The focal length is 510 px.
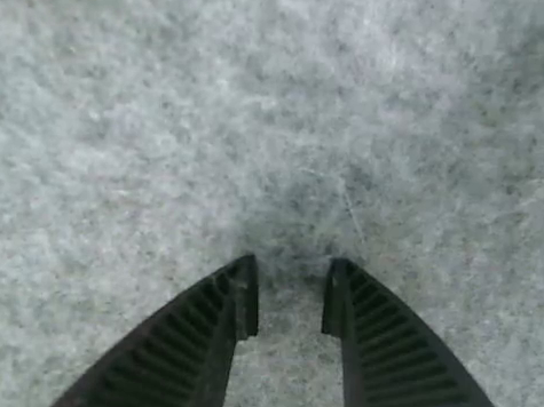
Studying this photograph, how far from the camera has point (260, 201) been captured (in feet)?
0.382

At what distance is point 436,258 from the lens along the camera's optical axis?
0.121 meters

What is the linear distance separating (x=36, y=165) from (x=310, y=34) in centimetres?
6.5

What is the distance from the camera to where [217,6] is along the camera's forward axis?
10.6 cm

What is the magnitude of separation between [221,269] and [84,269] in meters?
0.032

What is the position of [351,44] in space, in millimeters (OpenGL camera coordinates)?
(17, 34, -108)

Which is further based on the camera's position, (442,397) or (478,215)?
(478,215)

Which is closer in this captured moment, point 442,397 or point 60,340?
point 442,397

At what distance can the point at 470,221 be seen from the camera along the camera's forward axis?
0.387 feet

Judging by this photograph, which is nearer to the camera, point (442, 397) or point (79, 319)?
point (442, 397)

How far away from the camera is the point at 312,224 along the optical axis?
11.8cm

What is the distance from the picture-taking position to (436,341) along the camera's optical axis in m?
0.095

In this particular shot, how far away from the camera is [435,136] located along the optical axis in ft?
0.370

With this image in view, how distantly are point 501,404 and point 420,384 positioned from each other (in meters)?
0.061

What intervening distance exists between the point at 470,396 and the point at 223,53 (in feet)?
0.261

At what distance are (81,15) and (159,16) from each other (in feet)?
0.051

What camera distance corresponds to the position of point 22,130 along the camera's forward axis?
0.112 metres

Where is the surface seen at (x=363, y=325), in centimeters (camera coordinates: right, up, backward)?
(1.8, -2.4, -10.0)

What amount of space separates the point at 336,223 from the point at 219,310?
3.3cm

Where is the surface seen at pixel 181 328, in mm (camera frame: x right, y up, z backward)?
(-17, -24, -99)

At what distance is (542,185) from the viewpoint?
0.379 ft
